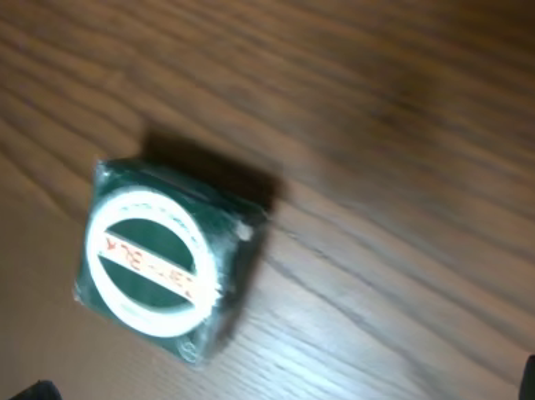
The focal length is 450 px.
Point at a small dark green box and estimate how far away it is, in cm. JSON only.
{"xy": [175, 234], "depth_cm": 15.8}
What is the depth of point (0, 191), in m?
0.218
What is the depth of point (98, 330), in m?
0.216
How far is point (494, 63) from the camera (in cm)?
13.5
